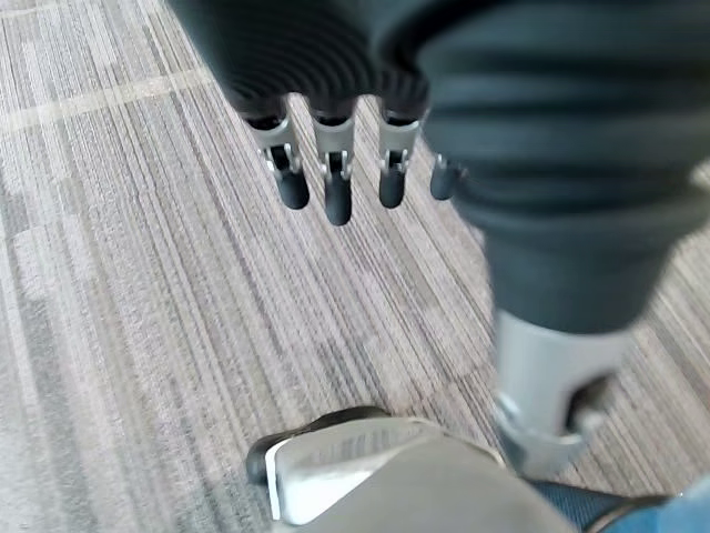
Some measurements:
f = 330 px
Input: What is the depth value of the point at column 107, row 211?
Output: Along the camera's viewing axis, the point at column 107, row 211 is 473 mm out.
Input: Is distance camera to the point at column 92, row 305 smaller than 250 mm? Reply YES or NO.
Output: NO
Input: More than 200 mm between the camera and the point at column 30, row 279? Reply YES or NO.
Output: YES
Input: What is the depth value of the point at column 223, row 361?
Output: The image puts the point at column 223, row 361 at a depth of 434 mm.
